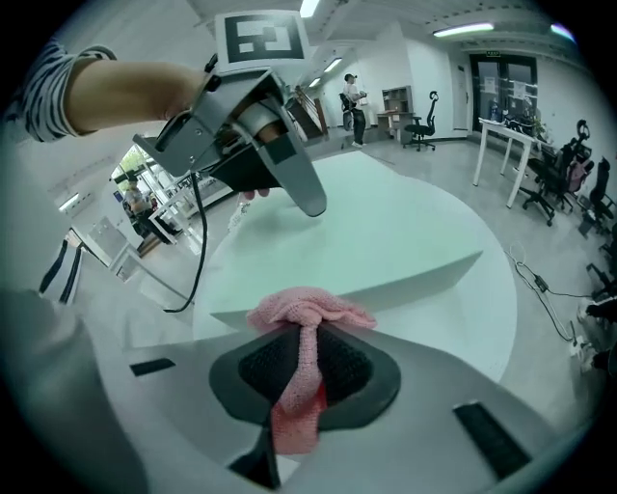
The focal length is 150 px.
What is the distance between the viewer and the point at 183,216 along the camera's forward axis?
291.5cm

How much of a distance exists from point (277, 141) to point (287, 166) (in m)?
0.020

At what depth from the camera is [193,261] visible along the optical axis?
5.338 ft

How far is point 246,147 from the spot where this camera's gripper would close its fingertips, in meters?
0.164

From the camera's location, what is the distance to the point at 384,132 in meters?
2.932

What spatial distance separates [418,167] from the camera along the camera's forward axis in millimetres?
1623

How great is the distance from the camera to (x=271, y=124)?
8.5 cm

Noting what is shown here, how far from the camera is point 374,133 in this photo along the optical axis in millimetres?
3015

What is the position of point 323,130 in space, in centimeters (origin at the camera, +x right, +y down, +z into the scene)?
(51.2, -422.5, 438.7)

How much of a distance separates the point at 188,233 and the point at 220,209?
2.654 ft

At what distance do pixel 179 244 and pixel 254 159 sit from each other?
3.191 meters

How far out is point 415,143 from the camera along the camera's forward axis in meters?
2.233

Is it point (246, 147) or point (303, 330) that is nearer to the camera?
point (303, 330)

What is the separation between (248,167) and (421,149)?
3.520m

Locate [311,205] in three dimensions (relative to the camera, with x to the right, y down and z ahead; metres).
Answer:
(0.002, -0.038, 0.127)

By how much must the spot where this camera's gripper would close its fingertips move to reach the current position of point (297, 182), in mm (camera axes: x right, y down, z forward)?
(-2, -105, 4)

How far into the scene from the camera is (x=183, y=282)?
140.1 cm

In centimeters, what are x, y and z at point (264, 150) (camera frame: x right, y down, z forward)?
(-3.2, -6.9, 9.0)

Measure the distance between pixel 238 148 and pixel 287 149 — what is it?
0.072 meters

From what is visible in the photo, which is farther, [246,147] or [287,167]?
[246,147]

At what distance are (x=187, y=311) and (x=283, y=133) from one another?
1.631m

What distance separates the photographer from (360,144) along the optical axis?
116.25 inches
